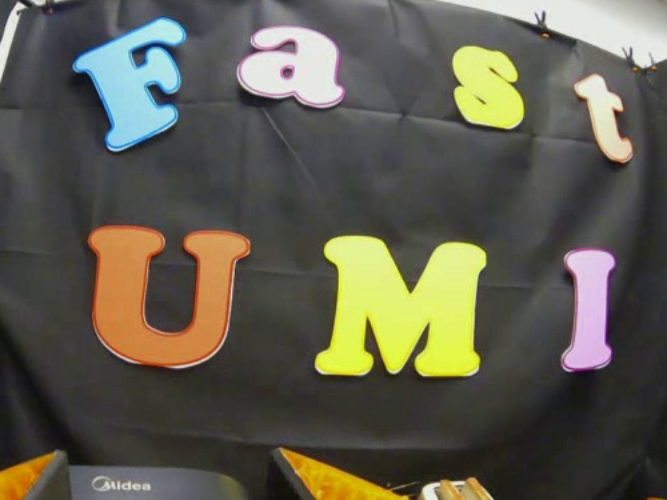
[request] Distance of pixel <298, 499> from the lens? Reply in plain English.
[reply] Looks like 10.9 cm.
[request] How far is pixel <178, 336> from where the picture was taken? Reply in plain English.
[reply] Roughly 75.6 cm.
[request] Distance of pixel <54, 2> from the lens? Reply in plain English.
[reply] Depth: 80.3 cm.
